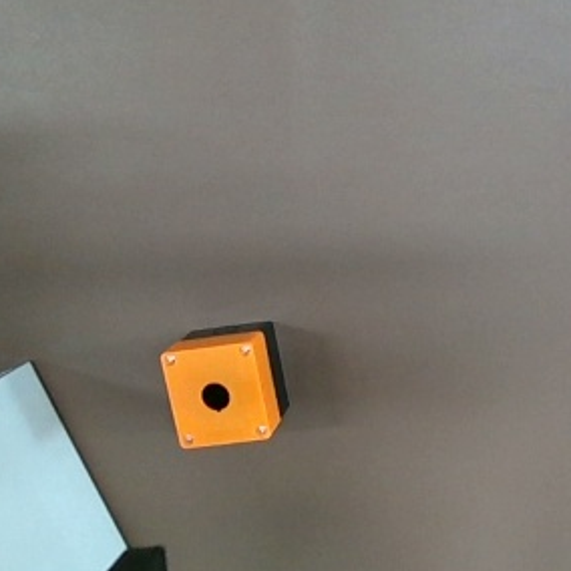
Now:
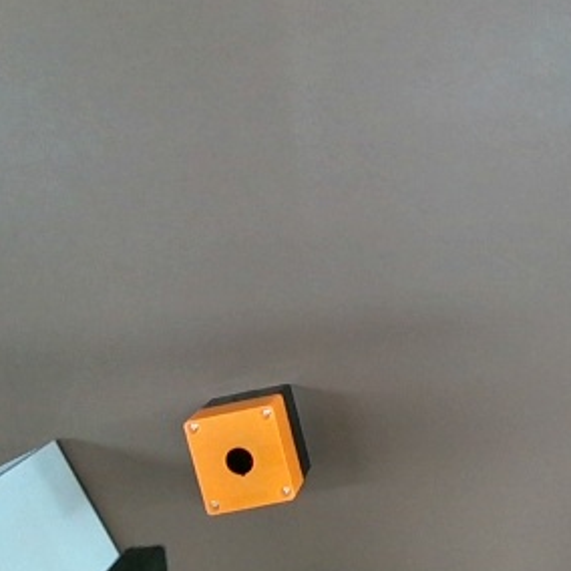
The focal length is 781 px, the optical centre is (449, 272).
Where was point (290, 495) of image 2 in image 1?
[266, 434]
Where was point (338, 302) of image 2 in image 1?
[327, 240]
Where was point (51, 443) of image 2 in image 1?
[25, 364]
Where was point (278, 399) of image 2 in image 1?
[259, 336]
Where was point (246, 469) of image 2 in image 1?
[222, 405]
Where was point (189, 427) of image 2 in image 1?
[166, 359]
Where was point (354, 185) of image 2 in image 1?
[351, 120]
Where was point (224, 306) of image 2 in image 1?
[209, 236]
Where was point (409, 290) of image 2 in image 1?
[401, 233]
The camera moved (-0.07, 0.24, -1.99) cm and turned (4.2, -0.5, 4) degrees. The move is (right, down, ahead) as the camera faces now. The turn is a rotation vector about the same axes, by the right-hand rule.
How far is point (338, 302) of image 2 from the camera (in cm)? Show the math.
In image 1: (327, 240)
Lens distortion: small
Without the rotation = (327, 240) rotated by (-4.2, 0.5, -4) degrees = (334, 306)
Parallax in x = 334 - 338 = -4 px, too small to triangulate
Depth by eye ≈ 64.3 cm
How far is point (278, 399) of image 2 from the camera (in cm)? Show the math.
In image 1: (259, 336)
Lens distortion: small
Without the rotation = (259, 336) rotated by (-4.2, 0.5, -4) degrees = (271, 407)
Parallax in y = 407 - 399 = 8 px, too small to triangulate
Depth by eye ≈ 61.9 cm
